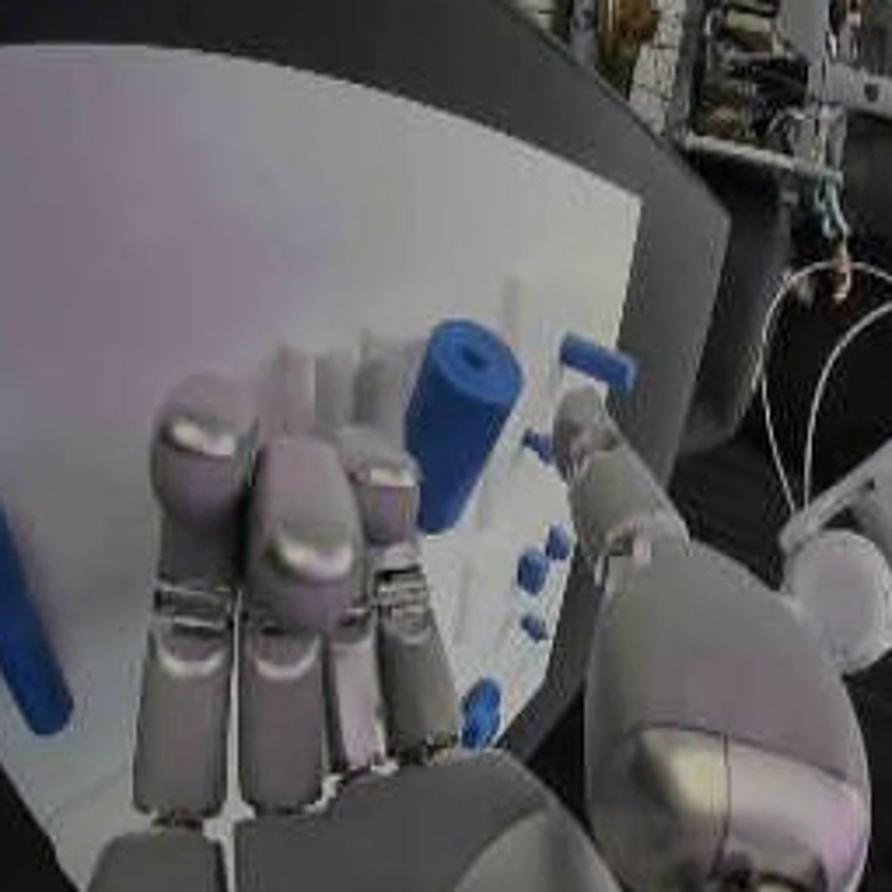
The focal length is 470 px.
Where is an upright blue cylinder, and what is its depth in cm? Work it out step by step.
Pixel: (459, 418)
Edges: (411, 408), (496, 449)
Size in pixels = sqrt((496 - 411)^2 + (449 - 408)^2) = 94 px
Real size ≈ 3.2 cm
Distance from the camera = focal length * real size / size in pixels = 470 * 3.2 / 94 = 16.0 cm
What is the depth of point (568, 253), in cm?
24.6
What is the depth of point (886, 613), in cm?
24.4
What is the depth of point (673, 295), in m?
0.440
